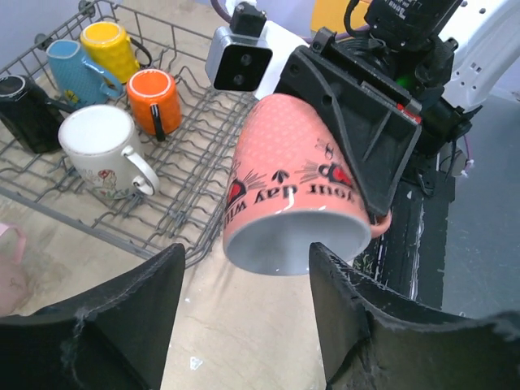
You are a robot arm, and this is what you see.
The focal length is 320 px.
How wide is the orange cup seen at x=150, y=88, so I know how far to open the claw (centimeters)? Looks like 8.1cm.
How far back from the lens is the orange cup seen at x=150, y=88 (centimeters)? It's roughly 53.9cm from the lens.
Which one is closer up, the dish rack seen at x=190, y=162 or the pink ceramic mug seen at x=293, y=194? The closer one is the pink ceramic mug.
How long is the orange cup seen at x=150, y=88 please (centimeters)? 12.9cm.
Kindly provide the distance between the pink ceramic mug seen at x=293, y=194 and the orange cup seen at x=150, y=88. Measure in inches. Best guess: 19.6in.
